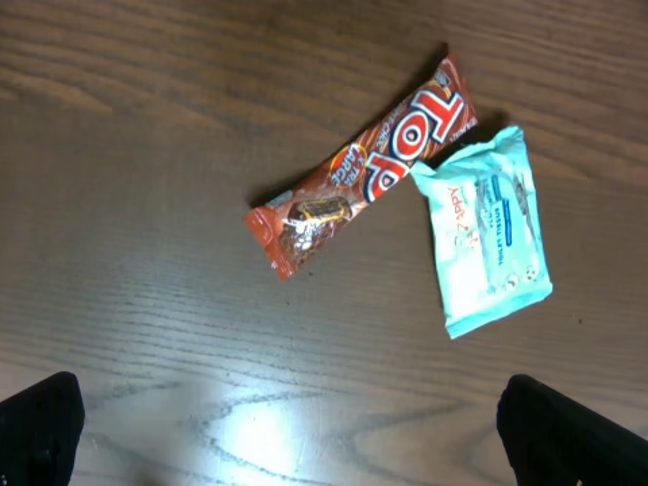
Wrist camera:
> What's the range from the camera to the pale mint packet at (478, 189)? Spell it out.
twenty-eight centimetres
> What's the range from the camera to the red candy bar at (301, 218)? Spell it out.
twenty-eight centimetres
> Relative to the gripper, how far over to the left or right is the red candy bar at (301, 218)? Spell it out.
one centimetre to the right
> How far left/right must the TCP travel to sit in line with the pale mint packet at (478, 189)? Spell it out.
twelve centimetres to the right
